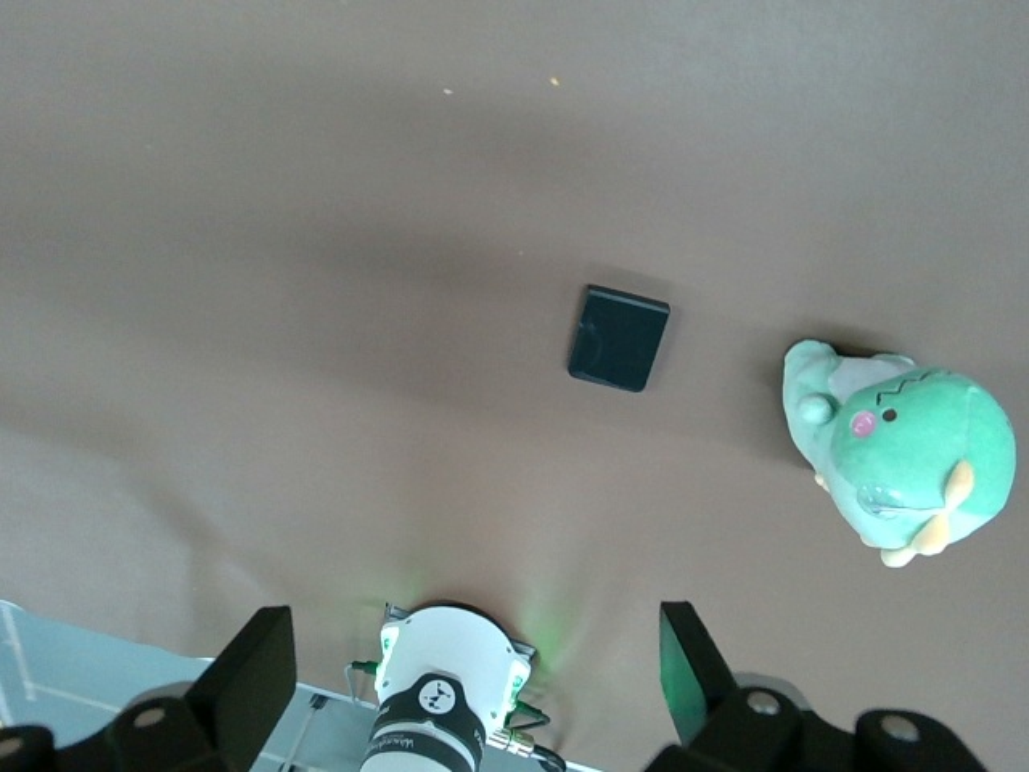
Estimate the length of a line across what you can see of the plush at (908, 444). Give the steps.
Physical size: about 15.5 cm
Endpoints: (842, 356), (975, 531)
Size in pixels = sqrt((975 - 842)^2 + (531 - 356)^2) = 220 px
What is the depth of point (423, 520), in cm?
68.8
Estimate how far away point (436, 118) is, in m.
0.49
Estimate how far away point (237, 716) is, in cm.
11.9
